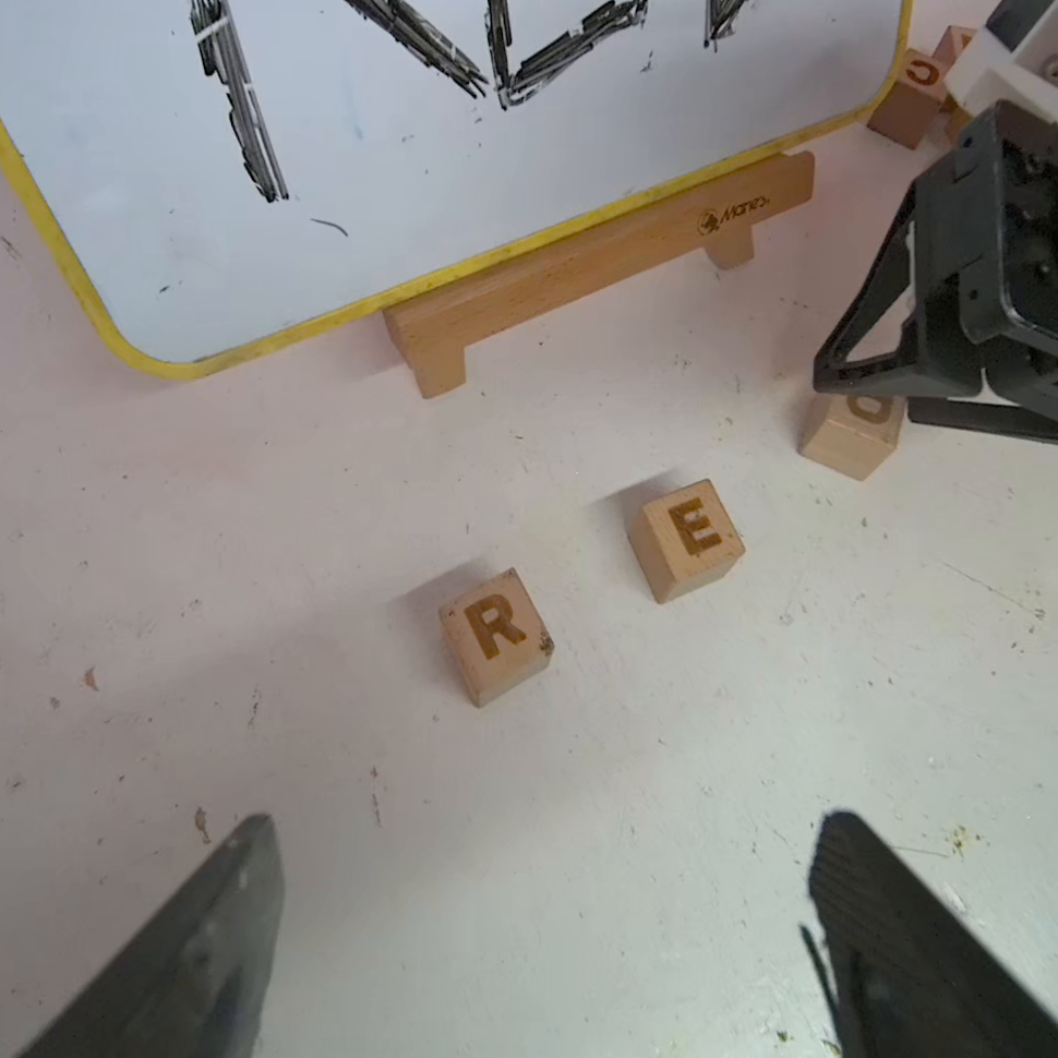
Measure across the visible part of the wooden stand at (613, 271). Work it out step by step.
Actual size ≈ 18.4 cm
Edges: (402, 356), (811, 193)
Size in pixels = √((811 − 402)² + (356 − 193)²) = 440 px
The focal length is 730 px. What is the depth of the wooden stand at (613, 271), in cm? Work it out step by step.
Depth = focal length × actual size / size in pixels = 730 × 18.4 / 440 = 30.5 cm
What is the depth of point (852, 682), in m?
0.27
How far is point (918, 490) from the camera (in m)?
0.31
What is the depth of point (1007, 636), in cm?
28.7
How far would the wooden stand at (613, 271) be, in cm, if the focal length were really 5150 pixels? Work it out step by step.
Depth = focal length × actual size / size in pixels = 5150 × 18.4 / 440 = 215.4 cm
